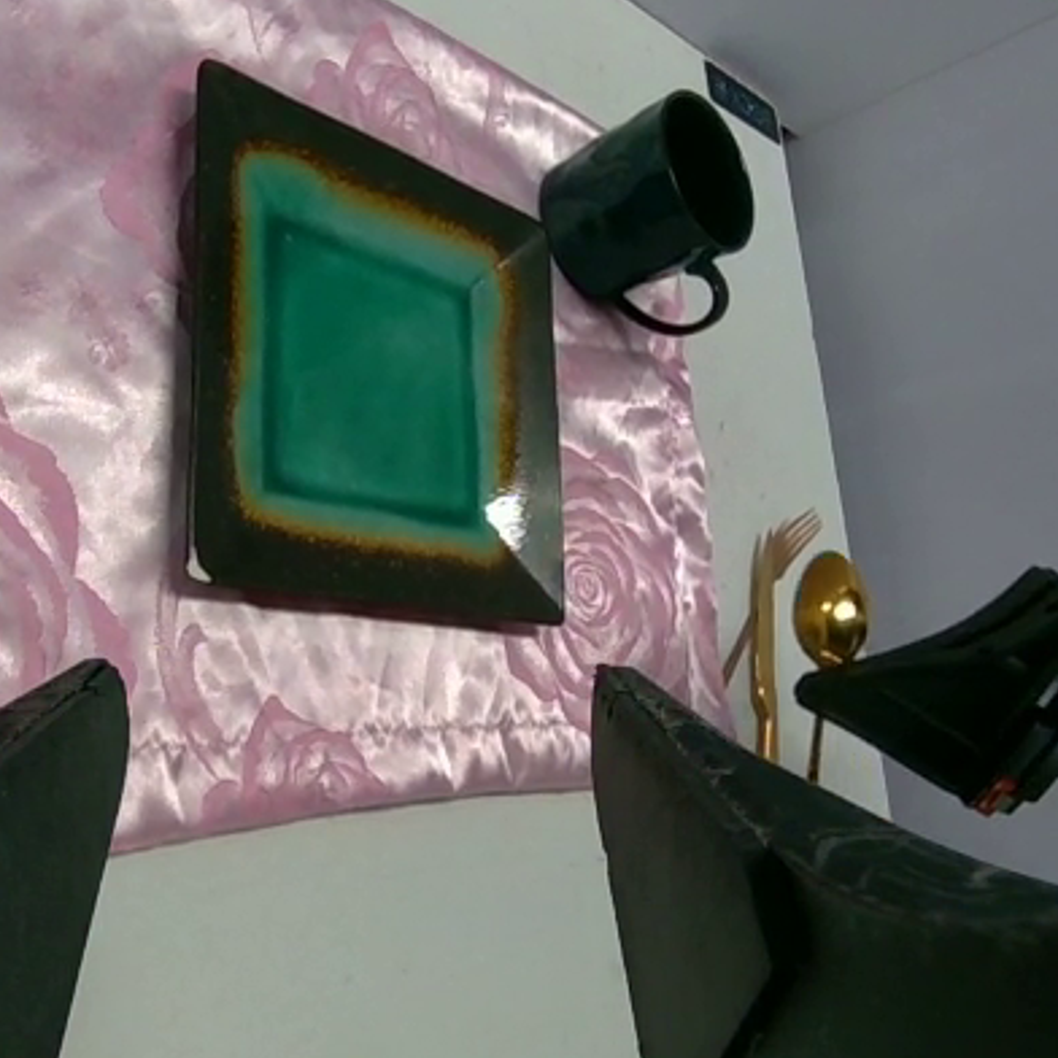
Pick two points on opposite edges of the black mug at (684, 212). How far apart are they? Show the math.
Real size ≈ 11.1 cm
Edge pixels: (570, 281), (746, 175)
Size in pixels = √((746 − 570)² + (281 − 175)²) = 205 px
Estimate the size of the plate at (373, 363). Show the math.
Real size ≈ 20.5 cm
Edge pixels: (374, 606), (383, 145)
Size in pixels = √((383 − 374)² + (606 − 145)²) = 461 px
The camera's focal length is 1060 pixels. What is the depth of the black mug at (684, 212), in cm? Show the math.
Distance = focal length × real size / size in pixels = 1060 × 11.1 / 205 = 57.4 cm
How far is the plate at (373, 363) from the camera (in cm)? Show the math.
Distance = focal length × real size / size in pixels = 1060 × 20.5 / 461 = 47.1 cm
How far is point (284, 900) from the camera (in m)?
0.401
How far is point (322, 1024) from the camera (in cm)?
40.3
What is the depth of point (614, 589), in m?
0.570
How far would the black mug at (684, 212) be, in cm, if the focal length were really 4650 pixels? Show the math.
Distance = focal length × real size / size in pixels = 4650 × 11.1 / 205 = 251.8 cm
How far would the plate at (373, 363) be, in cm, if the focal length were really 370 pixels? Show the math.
Distance = focal length × real size / size in pixels = 370 × 20.5 / 461 = 16.5 cm
